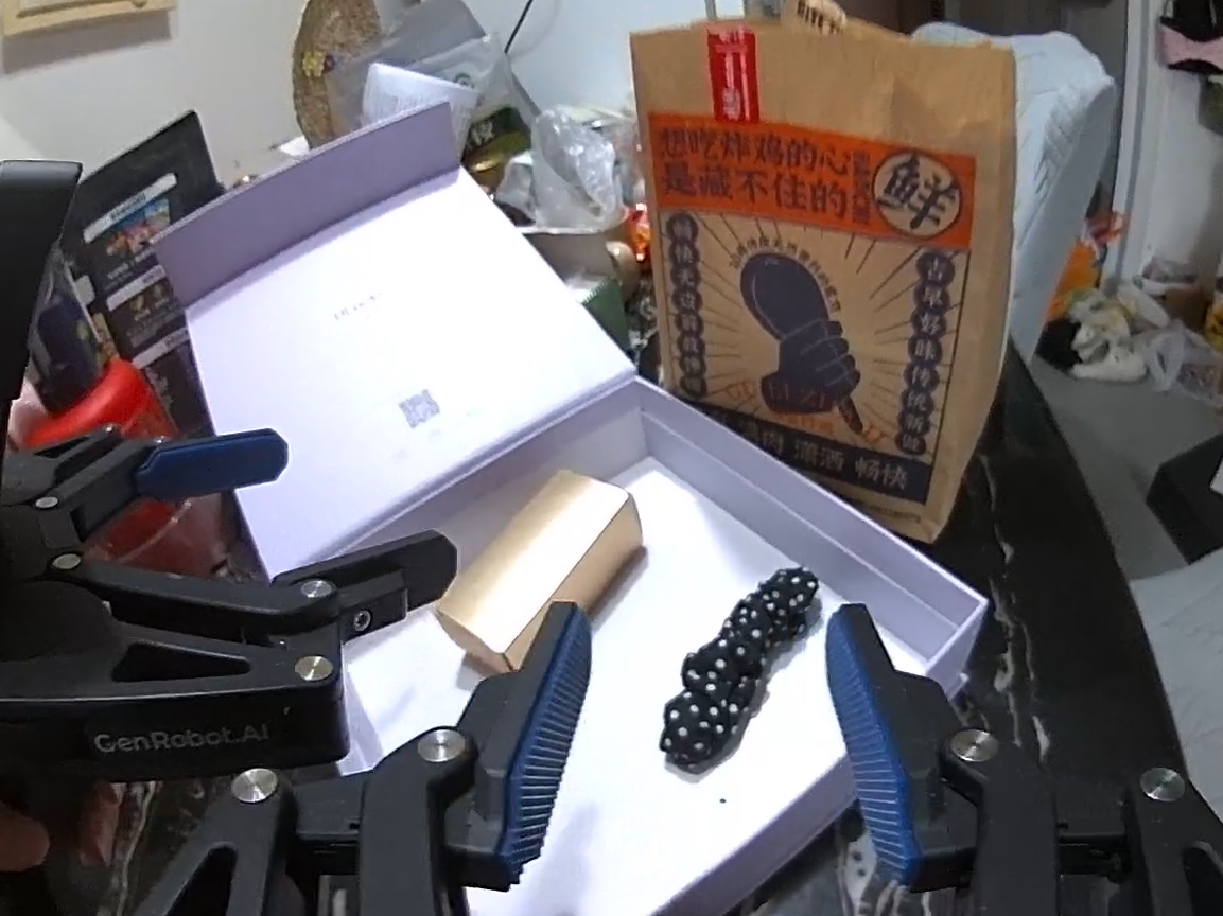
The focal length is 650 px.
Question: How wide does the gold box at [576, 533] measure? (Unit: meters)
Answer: 0.053 m.

